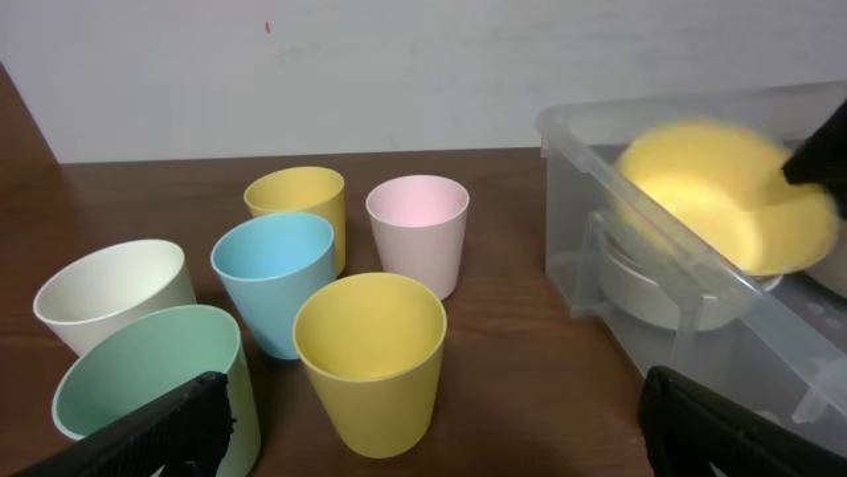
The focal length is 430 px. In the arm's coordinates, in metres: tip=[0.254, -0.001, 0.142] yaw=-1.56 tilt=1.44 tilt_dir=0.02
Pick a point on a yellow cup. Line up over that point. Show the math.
Yellow cup: pixel (372, 319)
Spot straight below the gripper: below the image
Gap right in the image ≈ -0.033 m
Gap up in the image ≈ 0.123 m
Image right, in the arm's axes = (cos(yaw), sin(yaw)) = (cos(-1.56), sin(-1.56)) = (0.011, -1.000)
Image up, in the arm's axes = (-sin(yaw), cos(yaw)) = (1.000, 0.011)
Move = gap right × image right + gap up × image up = -0.033 × (0.011, -1.000) + 0.123 × (1.000, 0.011) = (0.123, 0.034) m
Goal = tip + move = (0.254, -0.001) + (0.123, 0.034) = (0.377, 0.033) m
Length of the move = √(0.123² + 0.034²) = 0.128 m
Already lined up (within 0.02 m)? 0.128 ≥ 0.02, so no
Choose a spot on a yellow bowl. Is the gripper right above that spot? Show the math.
Yellow bowl: pixel (702, 163)
Spot straight below the gripper: below the image
Gap right in the image ≈ 0.193 m
Gap up in the image ≈ 0.220 m
Image right, in the arm's axes = (cos(yaw), sin(yaw)) = (cos(-1.56), sin(-1.56)) = (0.011, -1.000)
Image up, in the arm's axes = (-sin(yaw), cos(yaw)) = (1.000, 0.011)
Move = gap right × image right + gap up × image up = 0.193 × (0.011, -1.000) + 0.220 × (1.000, 0.011) = (0.222, -0.191) m
Goal = tip + move = (0.254, -0.001) + (0.222, -0.191) = (0.476, -0.192) m
Length of the move = √(0.222² + (-0.191)²) = 0.293 m
Lined up (within 0.02 m)? 0.293 ≥ 0.02, so no
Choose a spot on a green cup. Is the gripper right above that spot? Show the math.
Green cup: pixel (180, 343)
Spot straight below the gripper: below the image
Gap right in the image ≈ -0.135 m
Gap up in the image ≈ 0.100 m
Image right, in the arm's axes = (cos(yaw), sin(yaw)) = (cos(-1.56), sin(-1.56)) = (0.011, -1.000)
Image up, in the arm's axes = (-sin(yaw), cos(yaw)) = (1.000, 0.011)
Move = gap right × image right + gap up × image up = -0.135 × (0.011, -1.000) + 0.100 × (1.000, 0.011) = (0.099, 0.136) m
Goal = tip + move = (0.254, -0.001) + (0.099, 0.136) = (0.353, 0.135) m
Length of the move = √(0.099² + 0.136²) = 0.168 m
Lined up (within 0.02 m)? 0.168 ≥ 0.02, so no
